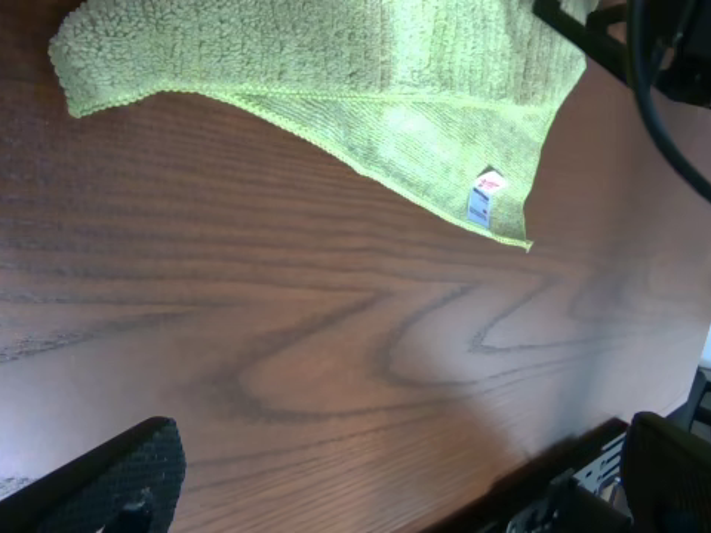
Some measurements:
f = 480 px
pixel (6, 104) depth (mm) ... 152
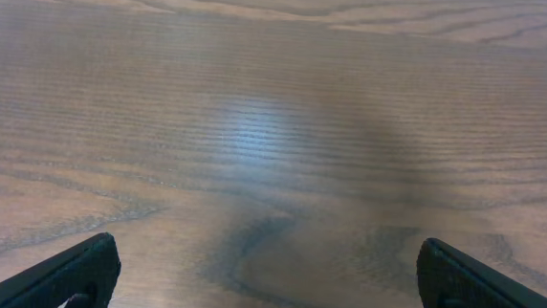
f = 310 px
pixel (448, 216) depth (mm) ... 203
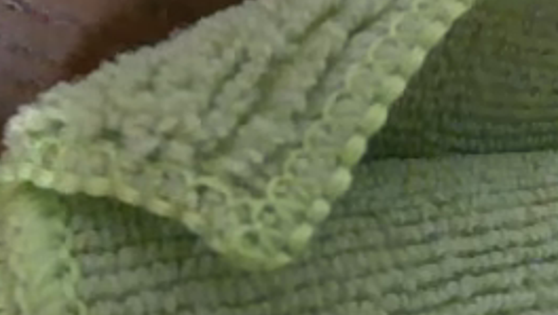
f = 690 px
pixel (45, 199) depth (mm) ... 69
